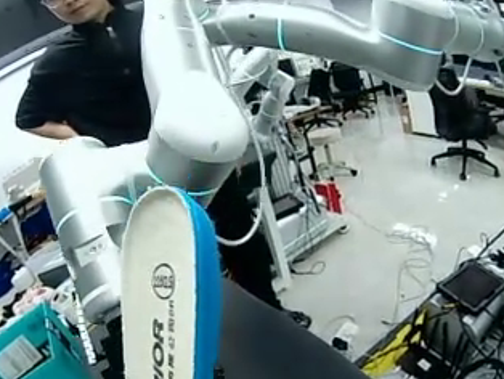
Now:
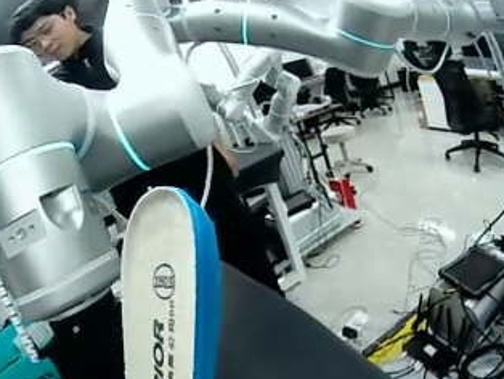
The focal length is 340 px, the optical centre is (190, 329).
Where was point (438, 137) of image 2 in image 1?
[423, 142]
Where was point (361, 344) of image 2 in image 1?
[352, 356]
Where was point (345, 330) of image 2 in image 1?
[336, 341]
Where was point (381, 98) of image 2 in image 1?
[363, 101]
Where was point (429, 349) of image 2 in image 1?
[423, 363]
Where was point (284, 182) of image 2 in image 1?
[274, 185]
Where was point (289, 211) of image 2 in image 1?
[277, 214]
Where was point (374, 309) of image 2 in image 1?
[363, 318]
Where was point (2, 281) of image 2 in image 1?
moved
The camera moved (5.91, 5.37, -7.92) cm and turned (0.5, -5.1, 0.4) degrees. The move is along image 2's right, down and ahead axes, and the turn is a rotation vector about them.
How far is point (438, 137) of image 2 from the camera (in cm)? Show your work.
Match in image 1: (423, 142)
Lens distortion: too large to triangulate
Estimated depth: about 245.9 cm
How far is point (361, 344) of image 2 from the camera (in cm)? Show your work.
Match in image 1: (352, 356)
Lens distortion: too large to triangulate
Estimated depth: about 134.2 cm
